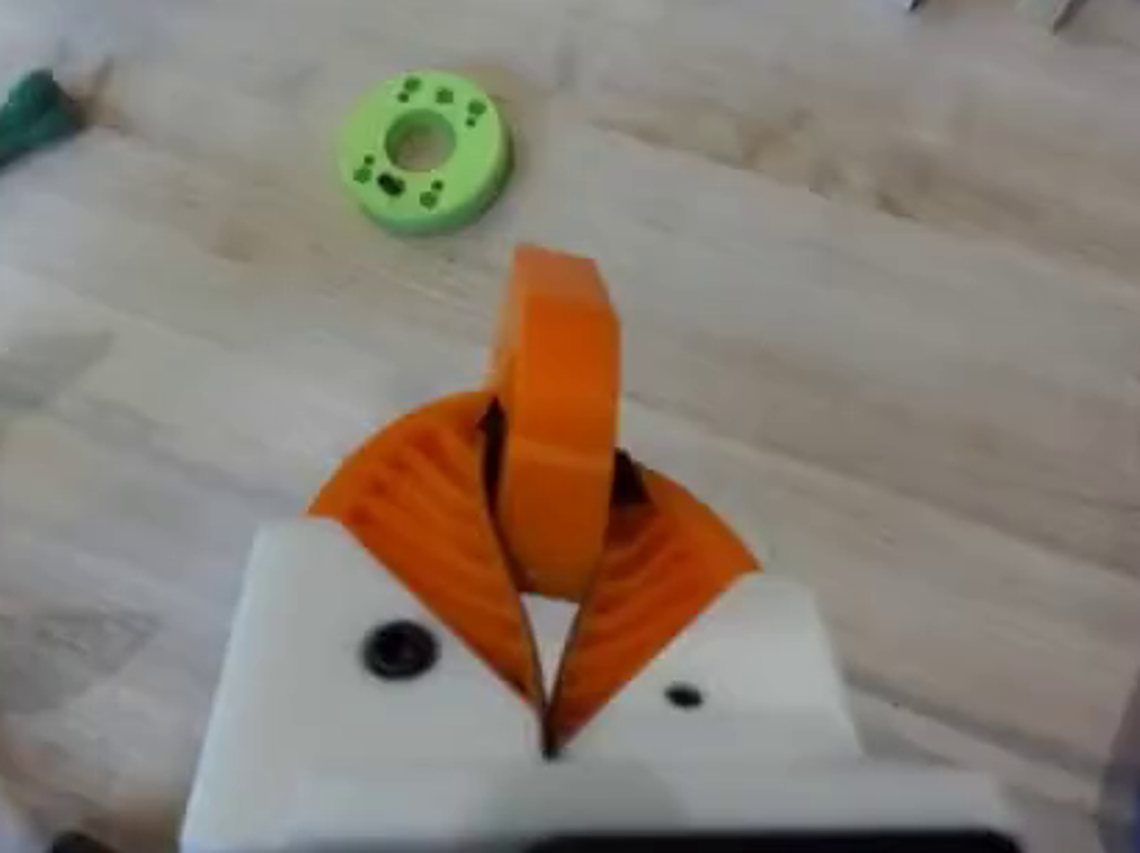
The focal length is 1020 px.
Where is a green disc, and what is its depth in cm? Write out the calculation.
Location: (424, 137)
Endpoints: (340, 154), (510, 154)
Apparent size = 510 - 340 = 170 px
True size ≈ 8.8 cm
Distance = focal length * true size / apparent size = 1020 * 8.8 / 170 = 52.8 cm
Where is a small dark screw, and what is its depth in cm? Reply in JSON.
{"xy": [399, 651], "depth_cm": 14.2}
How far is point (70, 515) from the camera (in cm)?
49.8
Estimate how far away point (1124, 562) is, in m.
0.441
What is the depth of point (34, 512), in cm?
50.1
